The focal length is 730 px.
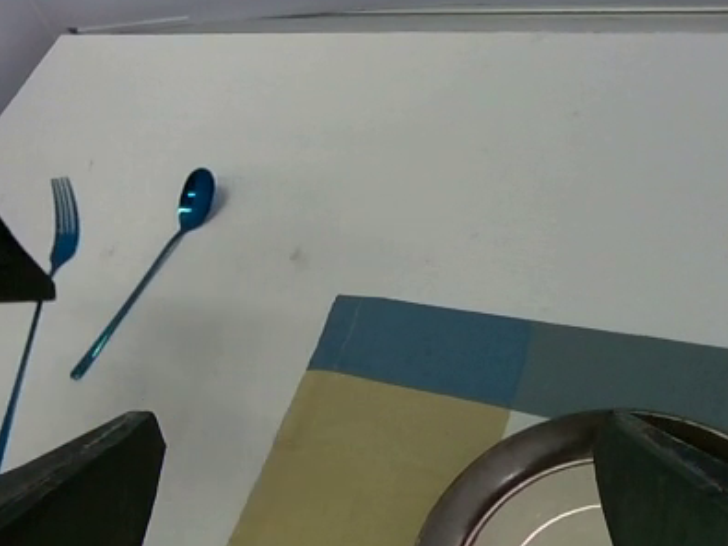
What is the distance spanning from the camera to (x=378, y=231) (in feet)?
1.85

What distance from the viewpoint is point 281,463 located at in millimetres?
472

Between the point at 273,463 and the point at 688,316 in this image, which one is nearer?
the point at 688,316

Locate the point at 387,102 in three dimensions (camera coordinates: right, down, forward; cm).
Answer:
(2.1, -14.8, 64.6)

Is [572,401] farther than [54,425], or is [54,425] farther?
[54,425]

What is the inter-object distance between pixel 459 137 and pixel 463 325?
179mm

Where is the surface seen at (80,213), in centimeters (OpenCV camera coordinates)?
(-27.1, -5.7, 70.0)

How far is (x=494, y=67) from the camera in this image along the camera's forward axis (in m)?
0.63

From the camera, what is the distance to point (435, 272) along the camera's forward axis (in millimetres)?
522

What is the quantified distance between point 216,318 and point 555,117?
0.31 metres

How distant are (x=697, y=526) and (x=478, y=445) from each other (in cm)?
34.3

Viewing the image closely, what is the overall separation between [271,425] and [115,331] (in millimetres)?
183

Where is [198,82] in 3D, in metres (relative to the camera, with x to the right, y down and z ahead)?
(-0.170, -0.195, 0.762)

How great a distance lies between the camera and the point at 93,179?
0.73 m

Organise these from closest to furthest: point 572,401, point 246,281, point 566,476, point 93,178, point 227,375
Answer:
point 566,476, point 572,401, point 227,375, point 246,281, point 93,178

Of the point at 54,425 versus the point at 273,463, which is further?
the point at 54,425

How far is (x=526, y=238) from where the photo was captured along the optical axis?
1.685 ft

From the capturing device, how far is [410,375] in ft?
1.56

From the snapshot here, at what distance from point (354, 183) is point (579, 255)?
0.20 m

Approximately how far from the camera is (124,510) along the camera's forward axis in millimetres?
128

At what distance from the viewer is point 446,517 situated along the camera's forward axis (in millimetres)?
391

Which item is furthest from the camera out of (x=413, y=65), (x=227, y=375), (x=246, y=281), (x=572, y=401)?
(x=413, y=65)

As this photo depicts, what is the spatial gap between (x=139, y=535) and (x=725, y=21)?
0.60m
